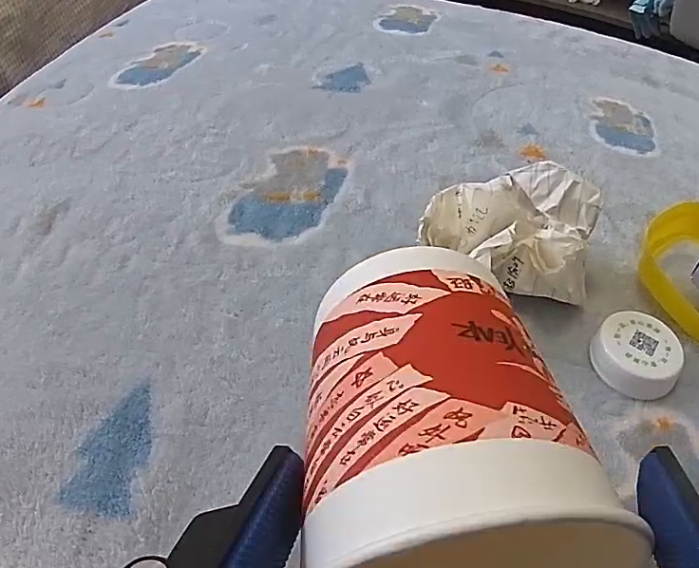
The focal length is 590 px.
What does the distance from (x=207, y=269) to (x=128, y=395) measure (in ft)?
0.23

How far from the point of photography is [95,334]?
0.22 metres

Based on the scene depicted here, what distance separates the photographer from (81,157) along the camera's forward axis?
1.030ft

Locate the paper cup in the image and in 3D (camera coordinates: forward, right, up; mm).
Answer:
(440, 426), at (93, 14, -23)

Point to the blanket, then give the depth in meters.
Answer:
[88, 208], 0.279 meters

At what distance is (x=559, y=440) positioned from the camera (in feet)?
0.30

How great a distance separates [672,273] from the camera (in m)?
0.25

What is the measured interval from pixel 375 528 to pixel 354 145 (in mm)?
269

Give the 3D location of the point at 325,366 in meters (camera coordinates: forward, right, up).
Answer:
(0.124, -0.005, -0.017)

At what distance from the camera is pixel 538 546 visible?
8.4cm

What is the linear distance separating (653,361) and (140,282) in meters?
0.21

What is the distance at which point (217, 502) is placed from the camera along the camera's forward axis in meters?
0.17

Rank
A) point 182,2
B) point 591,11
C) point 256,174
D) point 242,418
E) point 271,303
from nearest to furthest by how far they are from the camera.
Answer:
1. point 242,418
2. point 271,303
3. point 256,174
4. point 182,2
5. point 591,11

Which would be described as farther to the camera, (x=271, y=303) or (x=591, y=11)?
(x=591, y=11)

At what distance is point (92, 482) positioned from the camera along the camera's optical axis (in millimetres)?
174

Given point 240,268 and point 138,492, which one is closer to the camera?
point 138,492

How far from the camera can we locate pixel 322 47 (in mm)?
434

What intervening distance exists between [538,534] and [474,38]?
476 mm

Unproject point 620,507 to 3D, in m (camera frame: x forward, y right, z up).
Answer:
(0.082, 0.043, -0.036)
